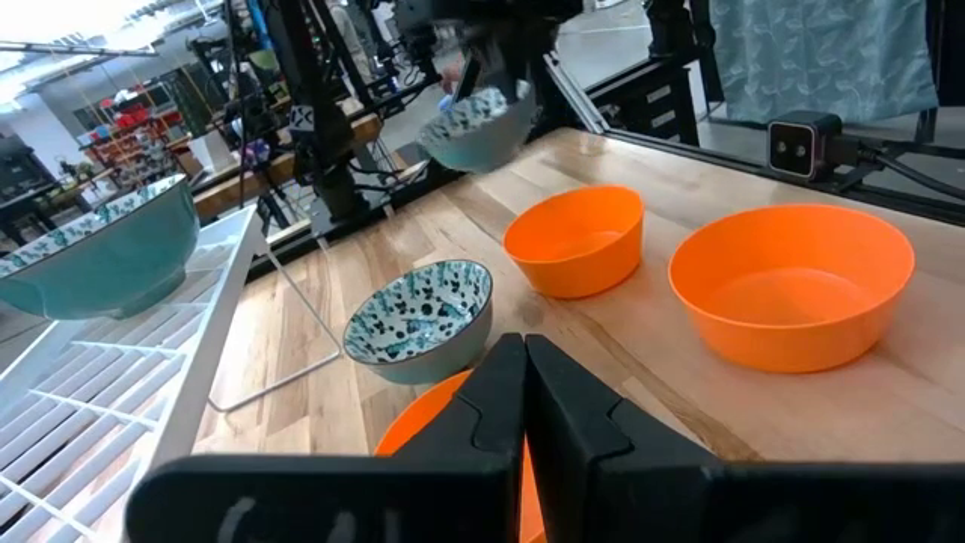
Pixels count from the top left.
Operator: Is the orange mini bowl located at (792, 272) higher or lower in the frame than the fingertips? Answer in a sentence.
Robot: In the frame, the orange mini bowl located at (792, 272) appears higher than the fingertips.
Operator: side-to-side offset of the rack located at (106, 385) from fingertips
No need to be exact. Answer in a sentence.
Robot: The side-to-side move that centers the gripper on the rack located at (106, 385) is 20 cm to the left.
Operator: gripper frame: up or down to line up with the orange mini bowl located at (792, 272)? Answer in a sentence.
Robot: In the tool frame, pointing straight at the orange mini bowl located at (792, 272) requires the gripper to move down.
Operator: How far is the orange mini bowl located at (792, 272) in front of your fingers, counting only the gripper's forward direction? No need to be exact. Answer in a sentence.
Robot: To be level with the orange mini bowl located at (792, 272), the gripper must still advance 21 cm.
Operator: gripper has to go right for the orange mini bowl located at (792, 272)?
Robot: yes
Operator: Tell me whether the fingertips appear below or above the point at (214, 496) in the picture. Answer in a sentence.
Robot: The fingertips appear above the point at (214, 496) in the picture.
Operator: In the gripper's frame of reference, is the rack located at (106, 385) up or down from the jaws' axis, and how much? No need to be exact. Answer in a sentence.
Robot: The TCP, moving up or down in the gripper's frame to center on the rack located at (106, 385), needs to go 8 cm down.
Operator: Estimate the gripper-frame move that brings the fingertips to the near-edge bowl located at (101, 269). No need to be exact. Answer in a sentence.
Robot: Using the gripper's own axes, the move from the fingertips to the near-edge bowl located at (101, 269) is 21 cm to the left, 3 cm down and 14 cm forward.
